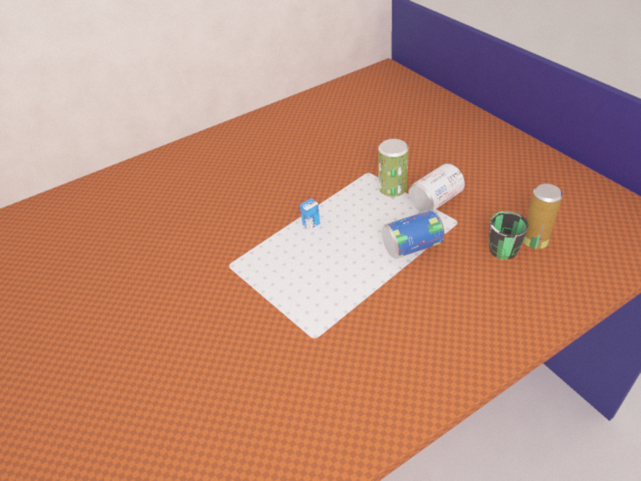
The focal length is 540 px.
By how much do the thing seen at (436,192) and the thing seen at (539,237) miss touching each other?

around 16.6 cm

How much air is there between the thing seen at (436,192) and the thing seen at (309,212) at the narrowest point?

around 20.6 cm

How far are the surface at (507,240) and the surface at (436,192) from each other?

around 19.3 cm

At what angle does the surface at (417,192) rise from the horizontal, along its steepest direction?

around 90°

